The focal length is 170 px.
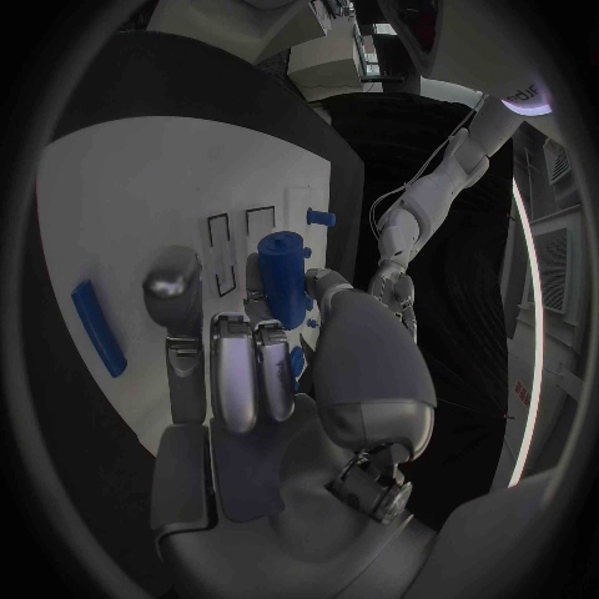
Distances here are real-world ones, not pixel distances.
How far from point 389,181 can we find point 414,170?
214 mm

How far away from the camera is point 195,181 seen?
10.5cm

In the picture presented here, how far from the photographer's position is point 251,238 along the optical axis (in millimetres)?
153

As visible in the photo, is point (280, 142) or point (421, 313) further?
point (421, 313)

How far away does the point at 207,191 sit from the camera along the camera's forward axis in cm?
11.6

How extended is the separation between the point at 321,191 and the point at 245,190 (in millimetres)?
181

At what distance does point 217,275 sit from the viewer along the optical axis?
0.443 ft

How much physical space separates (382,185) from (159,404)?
4.725ft

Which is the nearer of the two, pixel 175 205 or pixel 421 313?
pixel 175 205

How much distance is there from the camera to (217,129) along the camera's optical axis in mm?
106

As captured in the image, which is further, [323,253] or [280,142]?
[323,253]

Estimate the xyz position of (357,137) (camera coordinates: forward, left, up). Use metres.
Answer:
(1.026, -0.481, 0.995)

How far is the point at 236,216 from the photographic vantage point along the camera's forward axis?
5.31 inches

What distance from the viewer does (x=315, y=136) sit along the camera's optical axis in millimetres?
234

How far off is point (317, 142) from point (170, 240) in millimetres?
267

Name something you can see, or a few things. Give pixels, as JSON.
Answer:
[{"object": "blue cylinder", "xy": [283, 275]}]

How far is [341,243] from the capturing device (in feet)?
1.508

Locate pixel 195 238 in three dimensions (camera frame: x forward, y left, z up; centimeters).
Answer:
(11.8, 8.0, 3.8)
